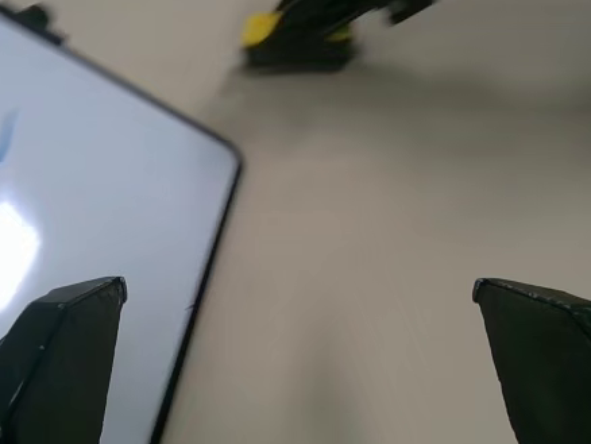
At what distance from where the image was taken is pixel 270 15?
32.7 centimetres

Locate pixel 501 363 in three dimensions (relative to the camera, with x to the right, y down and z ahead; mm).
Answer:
(36, 25, 95)

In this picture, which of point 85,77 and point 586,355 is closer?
point 586,355

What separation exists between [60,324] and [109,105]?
0.198 meters

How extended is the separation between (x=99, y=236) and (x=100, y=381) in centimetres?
12.9

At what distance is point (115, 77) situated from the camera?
0.851 feet

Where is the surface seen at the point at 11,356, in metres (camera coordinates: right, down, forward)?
(-0.035, 0.017, 0.063)

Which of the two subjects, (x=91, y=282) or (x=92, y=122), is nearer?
(x=91, y=282)

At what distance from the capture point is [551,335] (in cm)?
8.0

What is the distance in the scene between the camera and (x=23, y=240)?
186 mm

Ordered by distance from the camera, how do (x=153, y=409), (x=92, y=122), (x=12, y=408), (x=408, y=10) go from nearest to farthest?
(x=12, y=408)
(x=153, y=409)
(x=92, y=122)
(x=408, y=10)

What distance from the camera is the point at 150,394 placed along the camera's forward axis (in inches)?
7.18

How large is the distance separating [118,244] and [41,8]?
0.139 metres

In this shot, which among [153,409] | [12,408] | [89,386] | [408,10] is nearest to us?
[12,408]

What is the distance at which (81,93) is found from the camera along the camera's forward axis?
241 mm

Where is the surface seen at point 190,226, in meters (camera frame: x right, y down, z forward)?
(-0.046, 0.002, 0.233)

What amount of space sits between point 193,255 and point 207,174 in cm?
4.8

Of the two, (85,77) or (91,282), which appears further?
(85,77)

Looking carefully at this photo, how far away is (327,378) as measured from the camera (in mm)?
194

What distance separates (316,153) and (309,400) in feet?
0.455

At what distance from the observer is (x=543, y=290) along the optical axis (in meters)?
0.089

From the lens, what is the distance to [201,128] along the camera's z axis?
0.272 m

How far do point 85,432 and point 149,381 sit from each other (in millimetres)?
114
